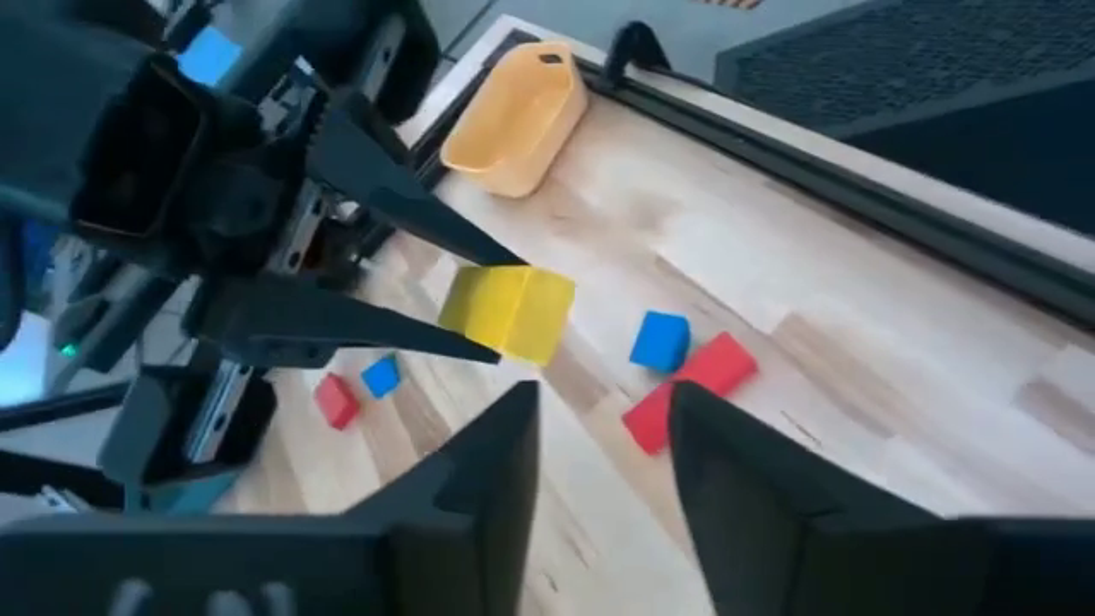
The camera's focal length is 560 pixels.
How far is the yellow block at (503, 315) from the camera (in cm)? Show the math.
True span ≈ 2.3 cm
Endpoints: (493, 348), (520, 266)
Span in pixels = √((520 - 493)² + (348 - 266)²) = 86 px
Depth = focal length × true span / span in pixels = 560 × 2.3 / 86 = 15.0 cm
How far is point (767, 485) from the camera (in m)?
0.068
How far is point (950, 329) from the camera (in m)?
0.303
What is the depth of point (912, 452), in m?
0.287
